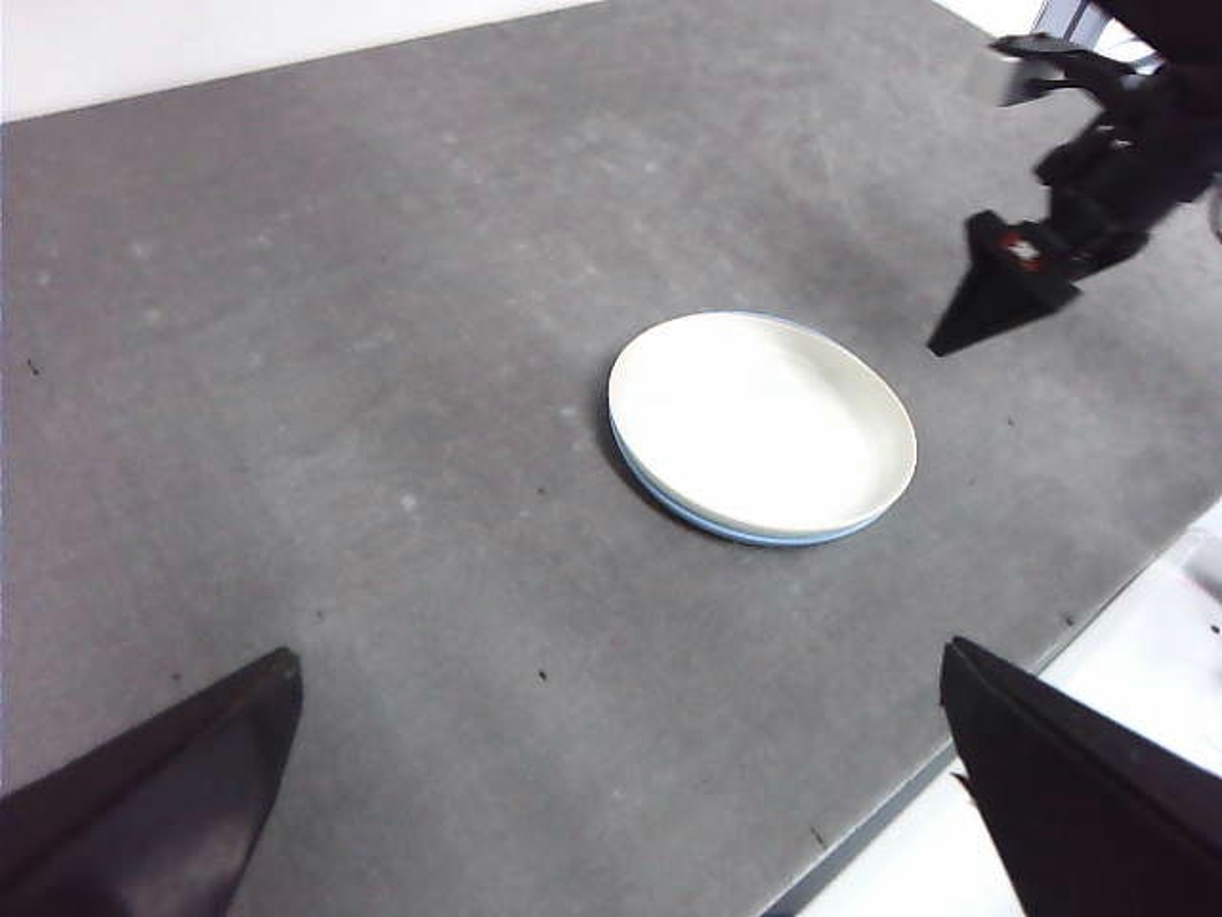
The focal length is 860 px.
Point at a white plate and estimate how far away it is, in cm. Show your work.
Pixel: (749, 421)
Edge pixels: (613, 427), (911, 427)
Span in pixels = 911 - 613 = 298 px
True span ~ 20.1 cm
Depth = focal length * true span / span in pixels = 860 * 20.1 / 298 = 58.0 cm
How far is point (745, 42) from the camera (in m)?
0.941
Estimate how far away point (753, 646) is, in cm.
48.7
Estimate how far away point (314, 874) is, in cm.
38.8
